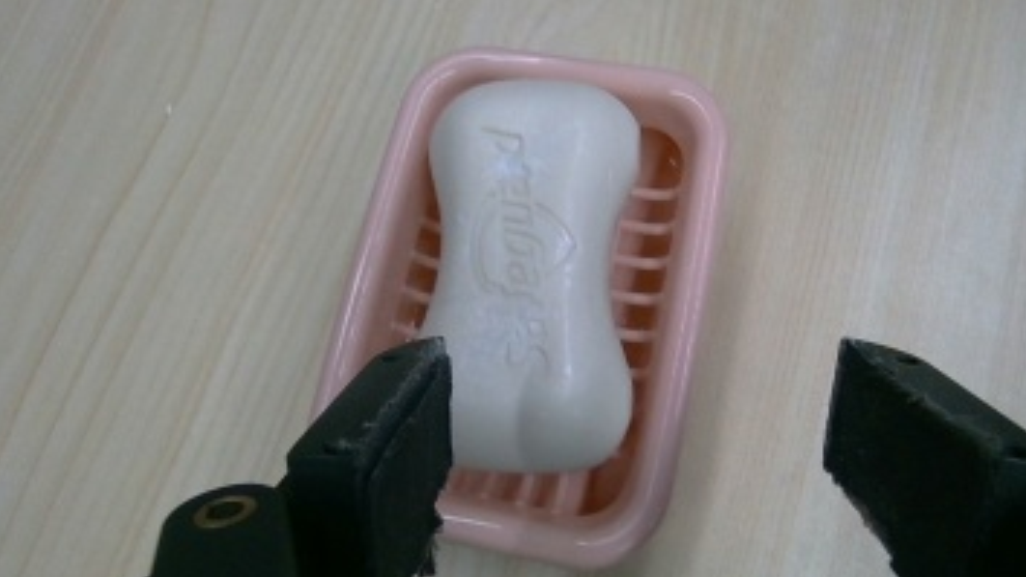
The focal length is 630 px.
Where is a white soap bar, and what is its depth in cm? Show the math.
Position in the image: (537, 140)
Edge pixels: (524, 471), (536, 83)
Size in the image = sqrt((536 - 524)**2 + (471 - 83)**2) = 388 px
Physical size ~ 8.8 cm
Distance from the camera = focal length * physical size / size in the image = 630 * 8.8 / 388 = 14.3 cm
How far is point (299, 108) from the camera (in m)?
0.199
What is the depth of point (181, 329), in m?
0.187
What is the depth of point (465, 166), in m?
0.139
